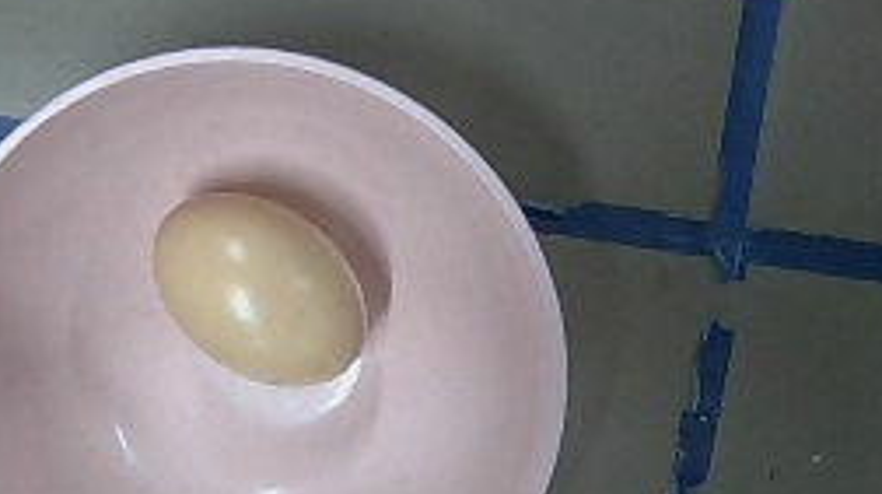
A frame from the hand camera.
Operator: the egg, width
Give it in mm.
Robot: Side to side, the width of the egg is about 58 mm.
